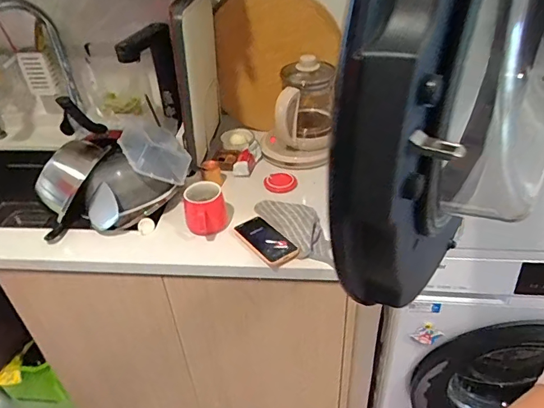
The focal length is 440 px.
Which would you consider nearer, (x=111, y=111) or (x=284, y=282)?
(x=284, y=282)

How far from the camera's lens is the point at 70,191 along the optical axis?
39.86 inches

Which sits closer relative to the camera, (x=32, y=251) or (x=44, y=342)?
(x=32, y=251)

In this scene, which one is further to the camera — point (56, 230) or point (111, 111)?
point (111, 111)

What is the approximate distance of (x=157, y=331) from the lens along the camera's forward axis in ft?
3.601

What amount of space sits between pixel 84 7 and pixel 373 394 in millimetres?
1388

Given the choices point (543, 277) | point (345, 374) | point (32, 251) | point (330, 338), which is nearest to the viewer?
point (543, 277)

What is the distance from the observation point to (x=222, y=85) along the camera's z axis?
1237 millimetres

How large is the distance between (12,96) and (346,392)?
4.516 ft

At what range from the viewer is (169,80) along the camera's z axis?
1163 mm

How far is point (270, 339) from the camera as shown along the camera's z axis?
109.2cm

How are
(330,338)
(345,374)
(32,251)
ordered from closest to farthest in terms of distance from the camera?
(32,251) → (330,338) → (345,374)

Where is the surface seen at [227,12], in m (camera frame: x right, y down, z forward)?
(-0.118, -0.507, 1.168)

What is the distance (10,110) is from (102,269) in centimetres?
80.4

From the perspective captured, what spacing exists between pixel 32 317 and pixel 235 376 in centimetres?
53.8

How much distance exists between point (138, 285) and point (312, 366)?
1.739ft

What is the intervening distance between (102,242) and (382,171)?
836mm

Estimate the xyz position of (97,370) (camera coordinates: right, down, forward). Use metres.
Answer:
(-0.481, 0.460, 1.215)

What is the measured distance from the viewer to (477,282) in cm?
85.2

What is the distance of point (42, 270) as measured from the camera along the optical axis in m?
0.949

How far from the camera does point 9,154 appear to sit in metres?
1.412

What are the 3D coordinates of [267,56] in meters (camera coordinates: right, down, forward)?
(-0.012, -0.407, 1.213)

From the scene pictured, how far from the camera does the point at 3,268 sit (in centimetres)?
96.0
